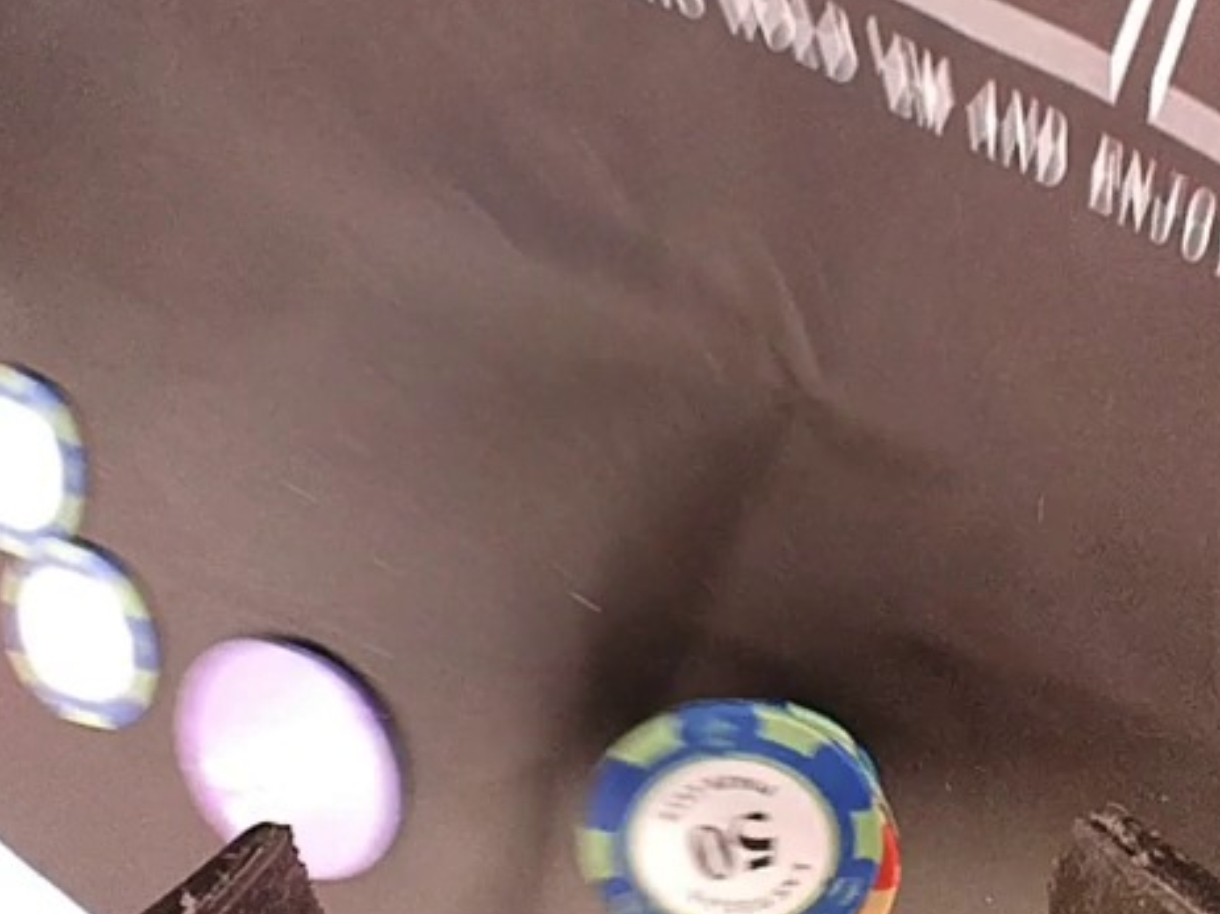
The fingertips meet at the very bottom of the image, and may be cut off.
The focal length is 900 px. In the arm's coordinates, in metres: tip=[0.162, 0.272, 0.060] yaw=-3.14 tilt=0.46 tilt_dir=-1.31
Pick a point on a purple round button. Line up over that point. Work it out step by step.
Purple round button: at (280, 728)
Spot straight below the gripper: (703, 812)
Gap right in the picture ≈ -0.082 m
Gap up in the picture ≈ -0.003 m
Picture right, in the arm's axes = (cos(yaw), sin(yaw)) = (cos(-3.14), sin(-3.14)) = (-1.000, -0.002)
Picture up, in the arm's axes = (-sin(yaw), cos(yaw)) = (0.002, -1.000)
Move = gap right * picture right + gap up * picture up = -0.082 * (-1.000, -0.002) + (-0.003) * (0.002, -1.000) = (0.082, 0.003) m
New position = tip + move = (0.162, 0.272) + (0.082, 0.003) = (0.244, 0.275) m
Length of the move = sqrt(0.082^2 + 0.003^2) = 0.082 m
Lined up to begin with (within 0.02 m)? 0.082 >= 0.02, so no
